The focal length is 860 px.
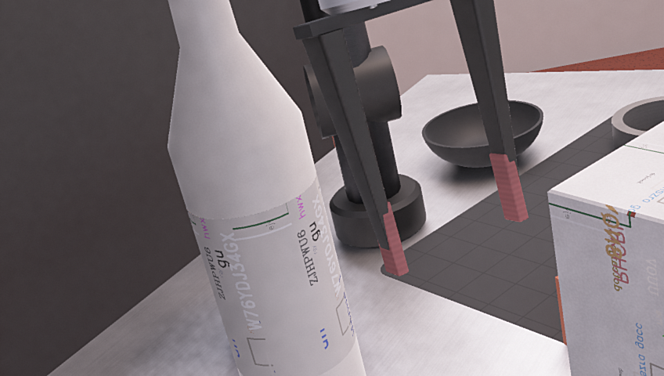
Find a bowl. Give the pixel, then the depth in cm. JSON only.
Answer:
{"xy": [472, 132], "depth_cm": 86.3}

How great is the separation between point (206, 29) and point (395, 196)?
309 mm

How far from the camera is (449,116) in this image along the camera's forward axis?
2.831 ft

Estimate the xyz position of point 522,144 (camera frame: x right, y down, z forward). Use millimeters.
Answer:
(172, -39, 776)

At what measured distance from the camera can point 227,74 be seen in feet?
1.448

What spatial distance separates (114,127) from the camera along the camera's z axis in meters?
0.914

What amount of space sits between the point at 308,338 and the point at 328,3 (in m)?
0.207

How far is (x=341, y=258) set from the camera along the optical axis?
0.707 m

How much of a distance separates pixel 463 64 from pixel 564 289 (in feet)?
10.350

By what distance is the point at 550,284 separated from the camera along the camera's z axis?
0.605 metres

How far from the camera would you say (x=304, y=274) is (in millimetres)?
477

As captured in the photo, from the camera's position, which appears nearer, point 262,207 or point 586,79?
point 262,207

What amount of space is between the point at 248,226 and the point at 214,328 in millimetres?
216

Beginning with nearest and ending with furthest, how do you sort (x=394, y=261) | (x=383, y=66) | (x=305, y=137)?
(x=394, y=261) < (x=305, y=137) < (x=383, y=66)

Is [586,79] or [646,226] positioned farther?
[586,79]

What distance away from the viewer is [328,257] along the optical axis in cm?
49.1

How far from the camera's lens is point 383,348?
58.0 centimetres

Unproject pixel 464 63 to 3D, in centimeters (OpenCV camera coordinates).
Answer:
(51.7, -48.3, 335.1)
